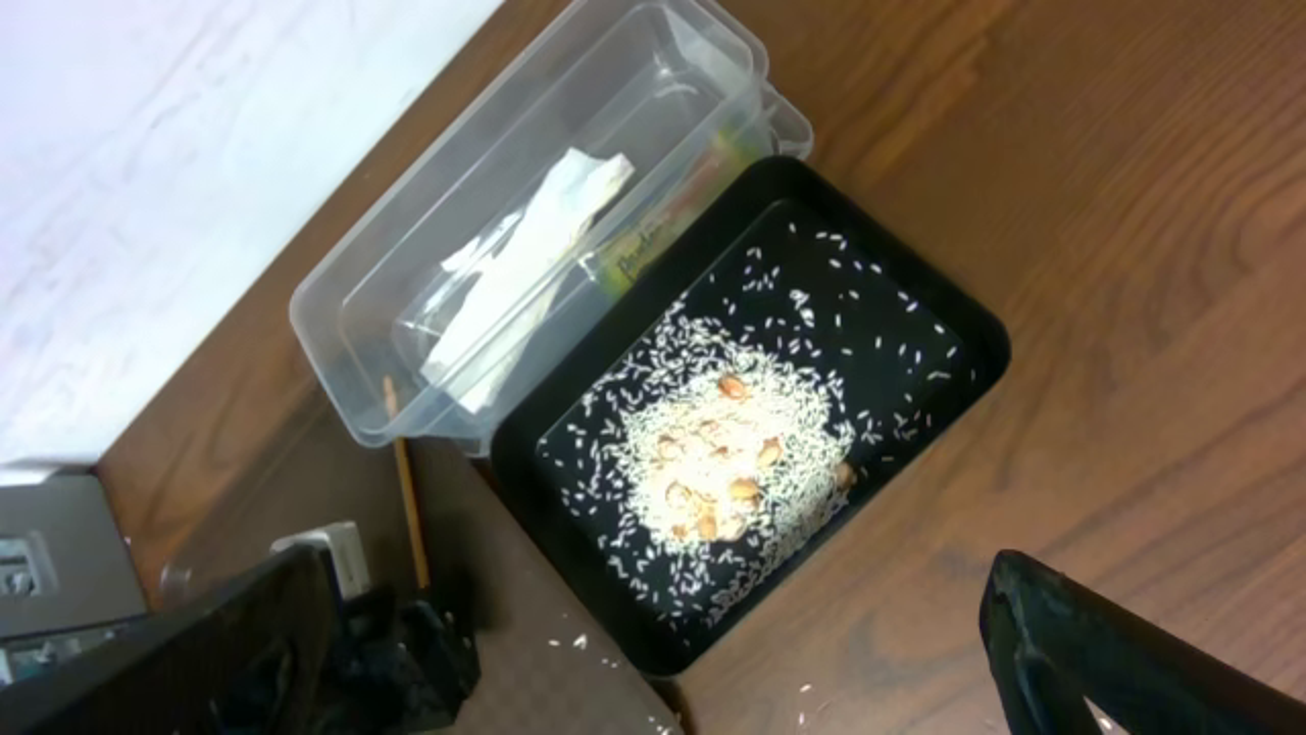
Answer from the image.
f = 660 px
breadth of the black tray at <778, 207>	19.0 cm
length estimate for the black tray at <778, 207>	28.7 cm
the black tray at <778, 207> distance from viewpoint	42.8 cm
